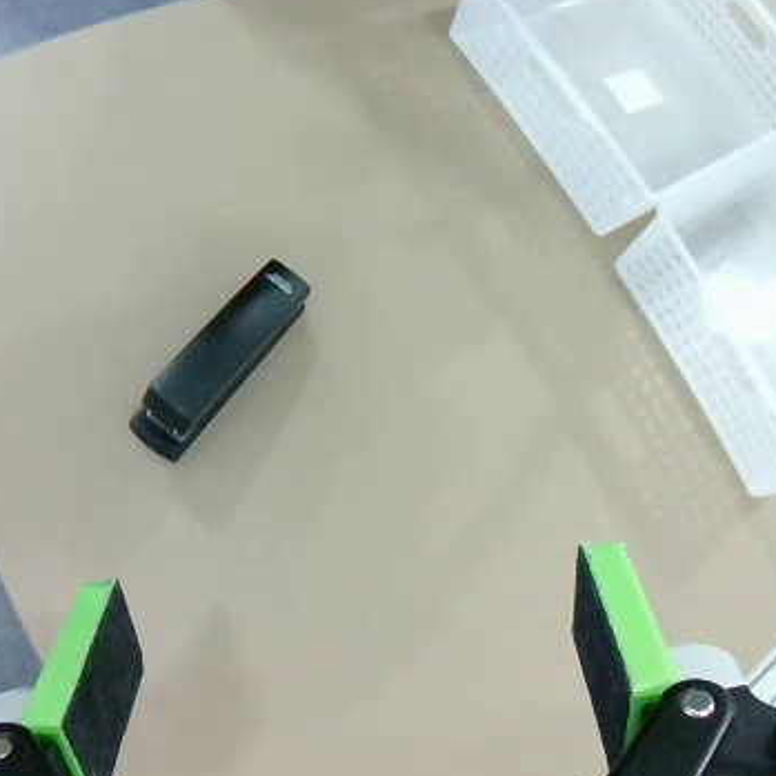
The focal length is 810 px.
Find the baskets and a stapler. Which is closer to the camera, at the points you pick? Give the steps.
Baskets: at (521, 52), depth ~ 50.3 cm
Stapler: at (223, 359), depth ~ 39.5 cm
Compare the depths: 39.5 < 50.3
Closer: stapler
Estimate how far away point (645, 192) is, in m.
0.462
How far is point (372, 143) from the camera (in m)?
0.522
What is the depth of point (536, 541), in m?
0.449
